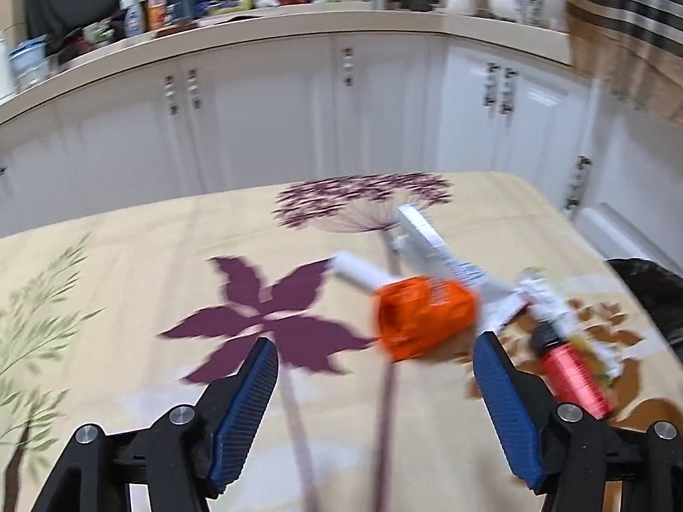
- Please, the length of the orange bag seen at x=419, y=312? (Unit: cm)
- 5.6 cm.
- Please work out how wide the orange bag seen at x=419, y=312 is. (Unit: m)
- 0.040 m.
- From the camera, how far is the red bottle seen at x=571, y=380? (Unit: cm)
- 15.8 cm.
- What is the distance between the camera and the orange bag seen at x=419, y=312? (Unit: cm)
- 18.1 cm.
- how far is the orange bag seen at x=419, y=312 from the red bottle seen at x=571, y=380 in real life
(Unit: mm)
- 91 mm.
